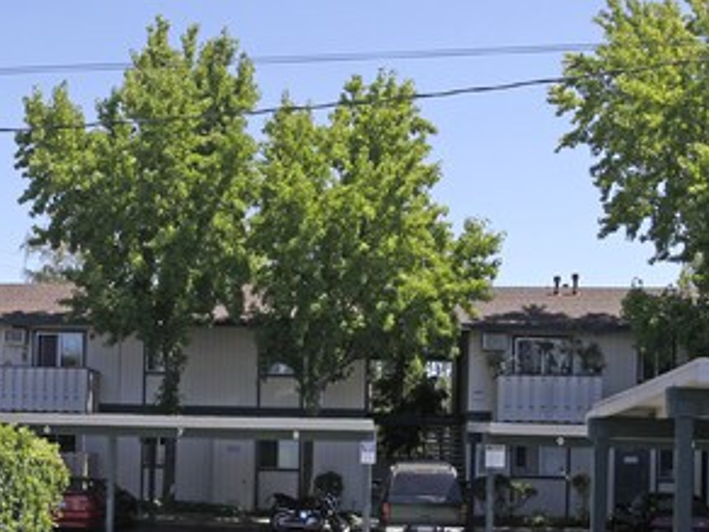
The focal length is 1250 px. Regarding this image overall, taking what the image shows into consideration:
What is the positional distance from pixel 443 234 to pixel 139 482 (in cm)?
1189

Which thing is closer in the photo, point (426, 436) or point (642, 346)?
point (642, 346)

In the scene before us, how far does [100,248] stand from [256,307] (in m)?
4.89

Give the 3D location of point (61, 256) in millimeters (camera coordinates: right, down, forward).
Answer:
(-14649, -524, 61575)

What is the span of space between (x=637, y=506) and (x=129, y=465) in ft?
50.4

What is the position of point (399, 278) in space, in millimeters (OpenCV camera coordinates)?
(1108, 315, 31571)

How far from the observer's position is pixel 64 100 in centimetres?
3360

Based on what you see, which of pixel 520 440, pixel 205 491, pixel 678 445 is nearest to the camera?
pixel 678 445

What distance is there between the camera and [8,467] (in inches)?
596

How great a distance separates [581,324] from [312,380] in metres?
8.00

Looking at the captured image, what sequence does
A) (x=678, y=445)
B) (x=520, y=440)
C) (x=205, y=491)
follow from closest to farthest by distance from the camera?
(x=678, y=445), (x=520, y=440), (x=205, y=491)

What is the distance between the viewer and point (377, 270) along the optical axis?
3147cm

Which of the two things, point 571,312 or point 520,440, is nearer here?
point 520,440

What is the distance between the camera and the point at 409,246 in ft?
104

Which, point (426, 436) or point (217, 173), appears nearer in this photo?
point (217, 173)

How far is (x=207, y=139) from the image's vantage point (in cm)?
3268

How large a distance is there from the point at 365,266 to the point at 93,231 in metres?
7.21

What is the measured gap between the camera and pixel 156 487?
37.0m

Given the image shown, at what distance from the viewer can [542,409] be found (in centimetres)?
3342

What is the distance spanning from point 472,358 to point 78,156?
1249cm

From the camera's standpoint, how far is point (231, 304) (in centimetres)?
3282

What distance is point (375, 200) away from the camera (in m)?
32.0

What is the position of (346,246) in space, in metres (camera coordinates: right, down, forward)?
(-0.23, -0.48, 31.51)
